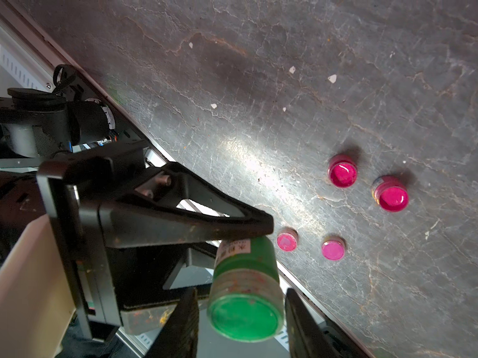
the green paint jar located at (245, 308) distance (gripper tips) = 0.9 cm
